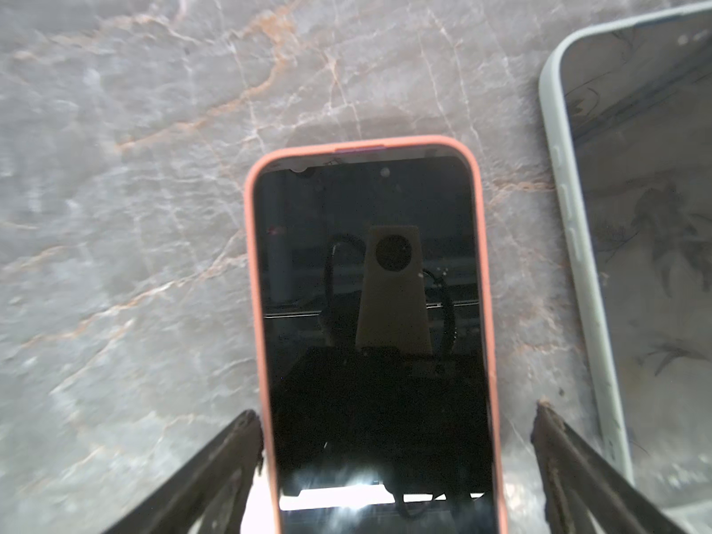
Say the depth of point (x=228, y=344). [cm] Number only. 11.3
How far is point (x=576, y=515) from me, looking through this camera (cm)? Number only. 7.4
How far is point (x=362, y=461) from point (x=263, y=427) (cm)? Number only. 3.3
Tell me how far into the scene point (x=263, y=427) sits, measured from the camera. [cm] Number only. 10.4
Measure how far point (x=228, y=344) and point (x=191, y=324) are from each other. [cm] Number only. 1.4
